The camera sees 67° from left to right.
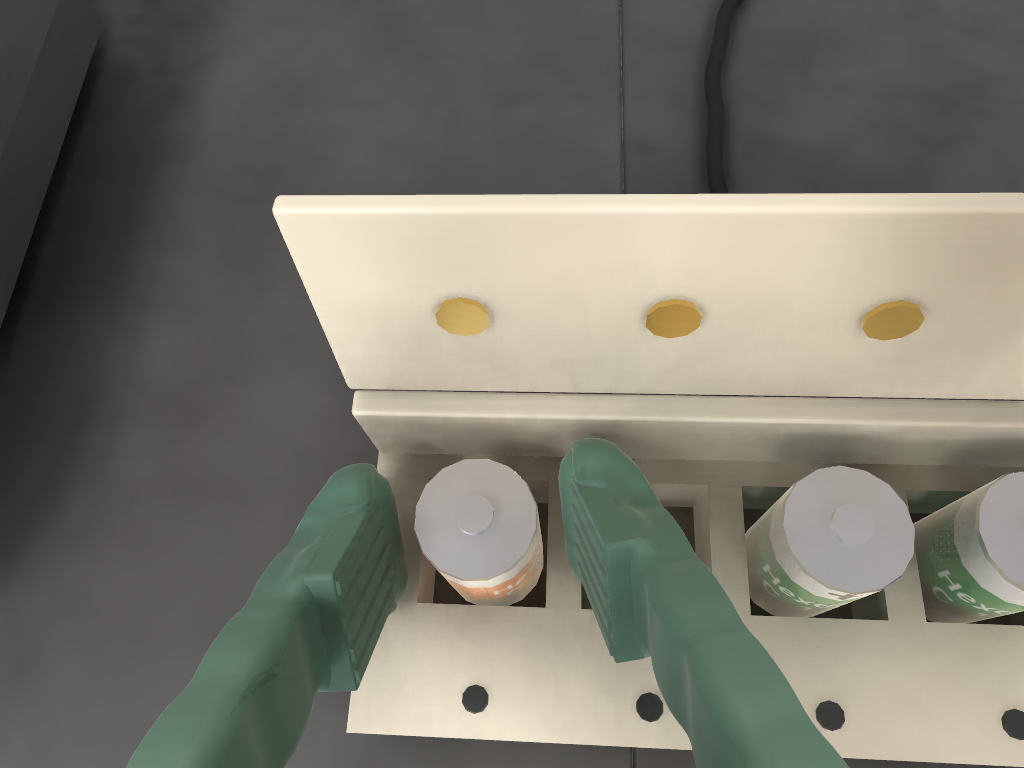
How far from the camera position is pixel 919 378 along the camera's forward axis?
15.1 centimetres

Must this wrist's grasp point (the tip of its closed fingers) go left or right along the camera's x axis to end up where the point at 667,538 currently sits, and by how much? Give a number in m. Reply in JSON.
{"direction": "right", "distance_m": 0.034}

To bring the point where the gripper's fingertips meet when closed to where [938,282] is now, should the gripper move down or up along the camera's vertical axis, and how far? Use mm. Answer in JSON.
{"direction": "up", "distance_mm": 48}

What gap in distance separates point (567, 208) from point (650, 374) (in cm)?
4.8

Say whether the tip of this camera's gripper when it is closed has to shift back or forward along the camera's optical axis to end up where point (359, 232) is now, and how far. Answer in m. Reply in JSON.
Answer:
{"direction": "back", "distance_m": 0.049}

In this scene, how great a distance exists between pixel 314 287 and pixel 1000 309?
0.391ft

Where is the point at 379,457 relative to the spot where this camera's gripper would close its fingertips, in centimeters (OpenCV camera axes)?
(-2.7, -1.2, 1.9)

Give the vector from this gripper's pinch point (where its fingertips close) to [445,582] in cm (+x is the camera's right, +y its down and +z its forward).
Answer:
(-1.1, 2.1, 2.8)

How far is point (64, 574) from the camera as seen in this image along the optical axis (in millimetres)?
223

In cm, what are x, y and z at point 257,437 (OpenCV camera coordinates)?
(-7.8, 1.6, 23.5)

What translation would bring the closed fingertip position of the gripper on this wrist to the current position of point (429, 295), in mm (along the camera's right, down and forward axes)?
(-8, -47, -37)

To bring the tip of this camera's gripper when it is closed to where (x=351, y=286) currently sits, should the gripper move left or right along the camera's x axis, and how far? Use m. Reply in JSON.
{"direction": "left", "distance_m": 0.022}

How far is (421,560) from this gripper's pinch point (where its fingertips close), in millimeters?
21

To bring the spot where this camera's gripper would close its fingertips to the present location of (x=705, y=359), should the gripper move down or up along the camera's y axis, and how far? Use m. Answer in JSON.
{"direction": "up", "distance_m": 0.036}

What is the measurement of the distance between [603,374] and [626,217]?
0.144ft

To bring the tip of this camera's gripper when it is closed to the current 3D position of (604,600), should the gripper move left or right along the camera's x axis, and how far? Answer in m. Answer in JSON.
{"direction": "right", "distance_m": 0.023}

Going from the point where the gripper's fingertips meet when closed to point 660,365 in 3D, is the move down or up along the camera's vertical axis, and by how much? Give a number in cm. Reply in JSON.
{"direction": "up", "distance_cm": 3.4}

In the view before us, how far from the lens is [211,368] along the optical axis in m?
0.246

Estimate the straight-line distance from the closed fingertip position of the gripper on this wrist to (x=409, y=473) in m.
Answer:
0.027

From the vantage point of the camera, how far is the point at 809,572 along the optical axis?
152mm
